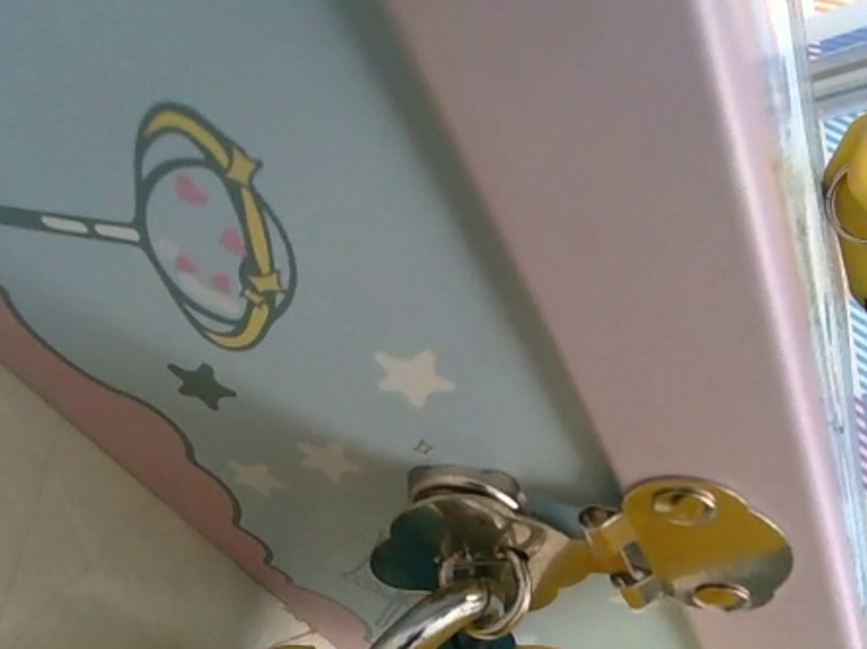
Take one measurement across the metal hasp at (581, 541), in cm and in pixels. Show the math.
Real span ≈ 3.8 cm
Edge pixels: (389, 532), (790, 551)
Span in the image = √((790 - 389)² + (551 - 532)²) = 401 px
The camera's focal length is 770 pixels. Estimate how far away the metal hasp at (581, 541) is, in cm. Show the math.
Depth = focal length × real span / span in the image = 770 × 3.8 / 401 = 7.3 cm
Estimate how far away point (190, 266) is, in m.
0.061
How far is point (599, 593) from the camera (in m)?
0.085
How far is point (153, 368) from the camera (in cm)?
7.3
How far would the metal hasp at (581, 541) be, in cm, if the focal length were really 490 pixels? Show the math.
Depth = focal length × real span / span in the image = 490 × 3.8 / 401 = 4.6 cm
